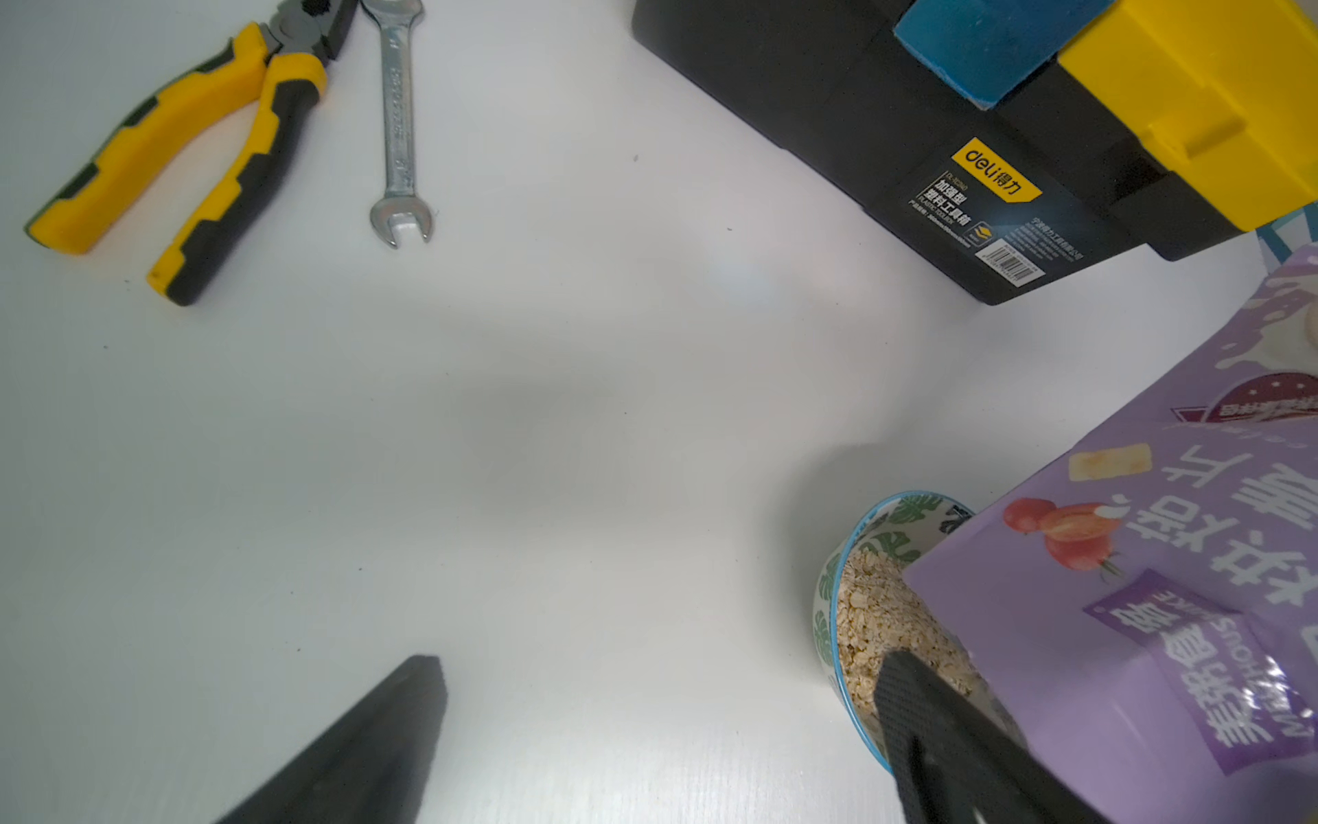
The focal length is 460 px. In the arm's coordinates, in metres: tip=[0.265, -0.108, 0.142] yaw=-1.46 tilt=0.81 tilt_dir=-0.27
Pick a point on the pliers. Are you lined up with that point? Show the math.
Pliers: pixel (168, 131)
Going straight down, the gripper lands at: (555, 602)
Offset right in the picture ≈ -0.170 m
Offset up in the picture ≈ 0.180 m
Picture right, in the arm's axes = (cos(yaw), sin(yaw)) = (cos(-1.46), sin(-1.46)) = (0.111, -0.994)
Picture up, in the arm's axes = (-sin(yaw), cos(yaw)) = (0.994, 0.111)
Move = offset right × picture right + offset up × picture up = -0.170 × (0.111, -0.994) + 0.180 × (0.994, 0.111) = (0.160, 0.189) m
Goal = tip + move = (0.265, -0.108) + (0.160, 0.189) = (0.425, 0.081) m
Distance to move = √(0.160² + 0.189²) = 0.248 m
Lined up (within 0.02 m)? 0.248 ≥ 0.02, so no
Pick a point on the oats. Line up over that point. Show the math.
Oats: pixel (881, 628)
Going straight down, the gripper lands at: (555, 602)
Offset right in the picture ≈ 0.157 m
Offset up in the picture ≈ -0.015 m
Picture right, in the arm's axes = (cos(yaw), sin(yaw)) = (cos(-1.46), sin(-1.46)) = (0.111, -0.994)
Picture up, in the arm's axes = (-sin(yaw), cos(yaw)) = (0.994, 0.111)
Move = offset right × picture right + offset up × picture up = 0.157 × (0.111, -0.994) + (-0.015) × (0.994, 0.111) = (0.003, -0.158) m
Goal = tip + move = (0.265, -0.108) + (0.003, -0.158) = (0.268, -0.266) m
Distance to move = √(0.003² + (-0.158)²) = 0.158 m
Lined up already (within 0.02 m)? 0.158 ≥ 0.02, so no
